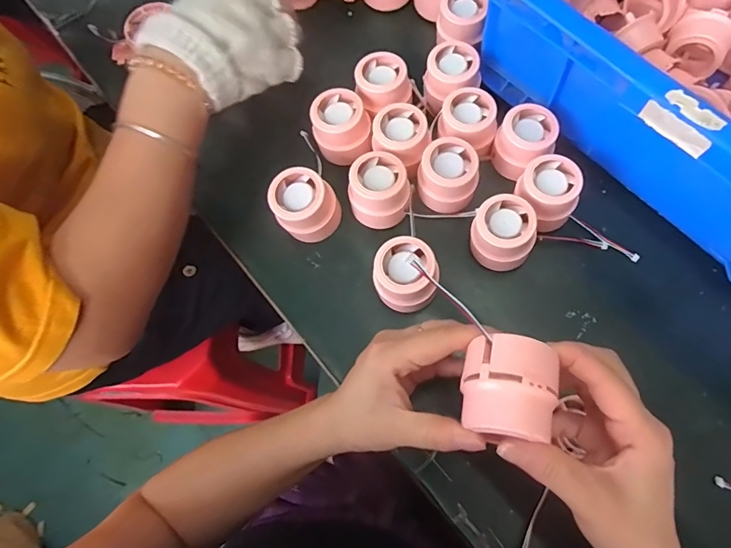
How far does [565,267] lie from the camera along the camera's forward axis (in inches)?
14.39

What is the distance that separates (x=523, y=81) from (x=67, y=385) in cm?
59.7

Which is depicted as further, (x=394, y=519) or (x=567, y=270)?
(x=394, y=519)

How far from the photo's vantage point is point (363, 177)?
0.371 m

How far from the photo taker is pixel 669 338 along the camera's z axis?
33.6cm

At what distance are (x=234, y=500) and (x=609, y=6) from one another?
52.7cm

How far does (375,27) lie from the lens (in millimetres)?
499

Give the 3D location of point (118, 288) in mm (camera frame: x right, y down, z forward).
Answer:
(-182, 11, 345)

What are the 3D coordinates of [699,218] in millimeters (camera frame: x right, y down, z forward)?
(282, -46, 333)

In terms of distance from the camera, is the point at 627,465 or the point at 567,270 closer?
the point at 627,465

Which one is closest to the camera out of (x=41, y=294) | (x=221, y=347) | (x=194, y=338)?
(x=41, y=294)

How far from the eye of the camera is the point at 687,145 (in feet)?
0.894

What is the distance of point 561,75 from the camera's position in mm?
344

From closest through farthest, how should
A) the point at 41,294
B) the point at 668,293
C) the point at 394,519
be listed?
1. the point at 41,294
2. the point at 668,293
3. the point at 394,519

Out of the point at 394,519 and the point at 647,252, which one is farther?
the point at 394,519

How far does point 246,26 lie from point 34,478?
1211 mm

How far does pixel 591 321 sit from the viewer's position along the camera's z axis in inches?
13.69

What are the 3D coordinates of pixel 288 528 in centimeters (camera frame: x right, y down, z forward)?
(-7.6, 26.2, 45.2)

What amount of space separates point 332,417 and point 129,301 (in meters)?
0.191

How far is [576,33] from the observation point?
30.2 cm

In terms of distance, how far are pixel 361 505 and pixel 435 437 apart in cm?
28.5

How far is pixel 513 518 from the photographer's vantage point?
30.9cm

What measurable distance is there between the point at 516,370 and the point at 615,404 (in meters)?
0.060
